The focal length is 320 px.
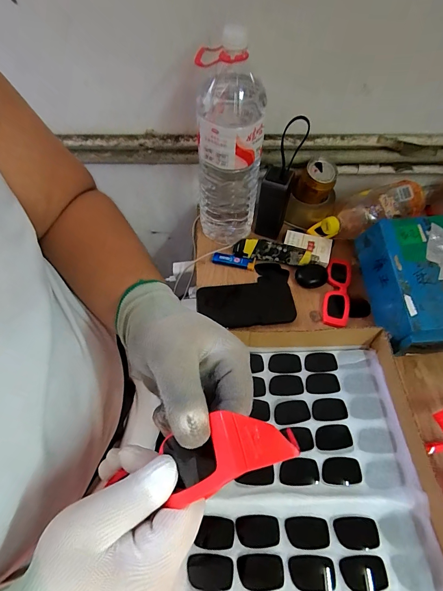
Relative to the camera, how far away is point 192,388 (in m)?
0.20

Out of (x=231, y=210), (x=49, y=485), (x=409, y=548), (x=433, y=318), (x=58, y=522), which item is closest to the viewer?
(x=58, y=522)

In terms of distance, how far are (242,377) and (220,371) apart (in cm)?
1.5

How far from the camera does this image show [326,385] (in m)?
0.47

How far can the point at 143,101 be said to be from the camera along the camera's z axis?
57.2 centimetres

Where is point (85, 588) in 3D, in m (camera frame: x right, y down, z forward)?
(-0.072, 0.155, 0.168)

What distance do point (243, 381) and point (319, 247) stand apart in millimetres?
457

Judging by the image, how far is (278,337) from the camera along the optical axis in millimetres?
463

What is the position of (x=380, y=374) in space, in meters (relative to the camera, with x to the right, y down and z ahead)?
(0.240, 0.119, 0.480)

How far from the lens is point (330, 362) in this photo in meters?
0.49

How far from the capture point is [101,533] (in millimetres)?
178

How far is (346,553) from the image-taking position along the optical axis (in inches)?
14.04

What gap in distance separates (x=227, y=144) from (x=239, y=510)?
0.48 metres

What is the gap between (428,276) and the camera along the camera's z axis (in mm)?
465

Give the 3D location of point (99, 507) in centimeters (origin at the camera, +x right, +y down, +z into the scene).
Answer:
(-7.1, 12.3, 18.5)

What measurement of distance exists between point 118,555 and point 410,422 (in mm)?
377

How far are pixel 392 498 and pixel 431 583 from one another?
0.264 feet

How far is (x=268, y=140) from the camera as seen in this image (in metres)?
0.59

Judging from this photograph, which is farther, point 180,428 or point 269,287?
point 269,287

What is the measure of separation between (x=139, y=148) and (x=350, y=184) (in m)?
0.45

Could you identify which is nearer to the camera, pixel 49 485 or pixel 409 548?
pixel 49 485

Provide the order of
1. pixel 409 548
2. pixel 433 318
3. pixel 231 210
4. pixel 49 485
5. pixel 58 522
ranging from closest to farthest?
1. pixel 58 522
2. pixel 49 485
3. pixel 409 548
4. pixel 433 318
5. pixel 231 210

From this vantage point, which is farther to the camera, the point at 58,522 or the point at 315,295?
the point at 315,295
